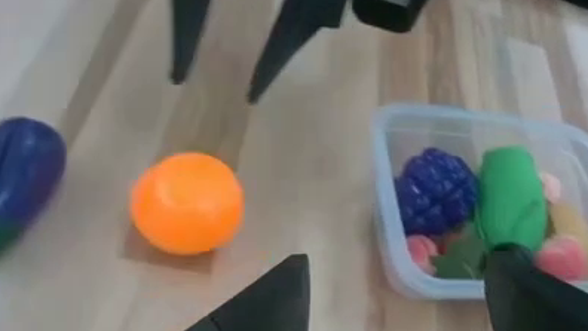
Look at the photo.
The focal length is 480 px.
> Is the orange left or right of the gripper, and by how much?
Left by 8.9 cm.
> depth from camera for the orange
22.7 cm.
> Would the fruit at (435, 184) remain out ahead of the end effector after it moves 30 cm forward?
No.
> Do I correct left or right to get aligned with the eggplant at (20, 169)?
Left.
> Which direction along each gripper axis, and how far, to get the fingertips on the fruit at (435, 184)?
Right by 3.6 cm; down by 4.1 cm; forward by 16.7 cm.
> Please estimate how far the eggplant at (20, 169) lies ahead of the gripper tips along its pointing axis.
11.4 cm.
